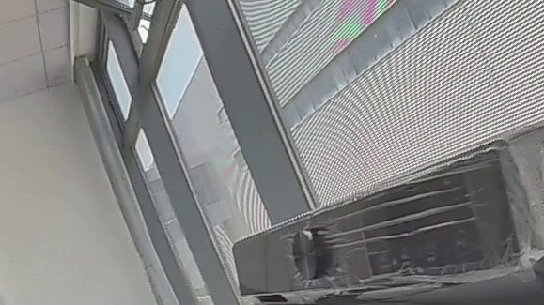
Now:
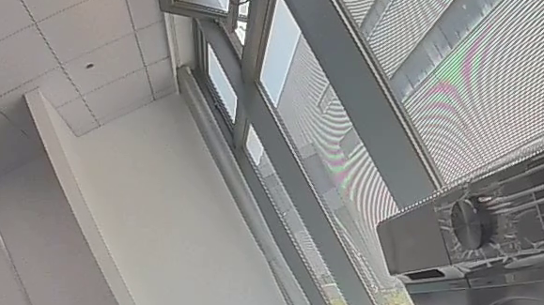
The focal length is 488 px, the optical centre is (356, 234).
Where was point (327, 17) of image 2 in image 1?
[226, 30]
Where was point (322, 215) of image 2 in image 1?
[203, 227]
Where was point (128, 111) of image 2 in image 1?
[19, 94]
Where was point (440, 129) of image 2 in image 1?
[330, 153]
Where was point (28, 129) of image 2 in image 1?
out of view
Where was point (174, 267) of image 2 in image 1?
[47, 264]
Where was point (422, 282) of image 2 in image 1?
out of view
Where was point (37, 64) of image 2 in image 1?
out of view
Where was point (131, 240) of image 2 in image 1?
[5, 231]
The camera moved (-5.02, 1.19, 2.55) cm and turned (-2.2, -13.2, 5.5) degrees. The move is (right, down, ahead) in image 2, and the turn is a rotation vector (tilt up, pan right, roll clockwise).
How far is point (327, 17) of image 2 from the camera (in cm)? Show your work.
In image 1: (226, 30)
Lens distortion: too large to triangulate
Estimated depth ≈ 170.7 cm
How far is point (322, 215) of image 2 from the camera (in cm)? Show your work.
In image 1: (203, 227)
Lens distortion: small
Corrected for the turn = (203, 227) rotated by (2.2, 13.2, -5.5) degrees = (319, 218)
Parallax in x = 319 - 322 = -3 px, too small to triangulate
Estimated depth ≈ 315.6 cm
